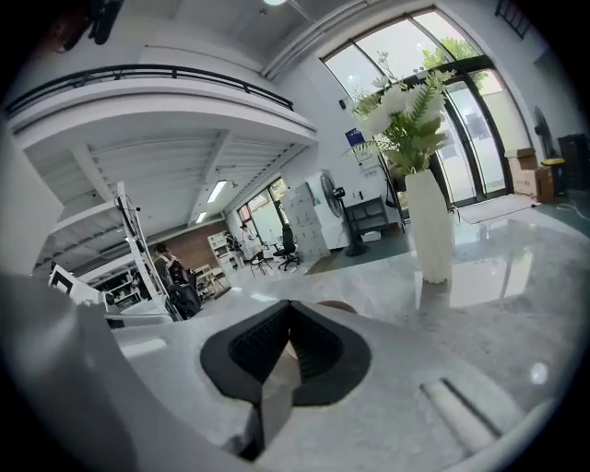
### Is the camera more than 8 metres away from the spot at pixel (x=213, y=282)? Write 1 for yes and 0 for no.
0

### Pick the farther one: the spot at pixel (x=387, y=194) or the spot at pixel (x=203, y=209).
The spot at pixel (x=203, y=209).

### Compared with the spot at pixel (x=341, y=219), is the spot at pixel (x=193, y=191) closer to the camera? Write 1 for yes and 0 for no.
0

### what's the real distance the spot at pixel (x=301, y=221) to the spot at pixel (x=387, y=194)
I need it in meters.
Roughly 1.92 metres.

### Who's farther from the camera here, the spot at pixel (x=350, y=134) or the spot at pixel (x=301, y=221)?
The spot at pixel (x=301, y=221).

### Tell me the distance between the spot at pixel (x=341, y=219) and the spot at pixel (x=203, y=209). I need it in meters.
Roughly 4.48 metres.

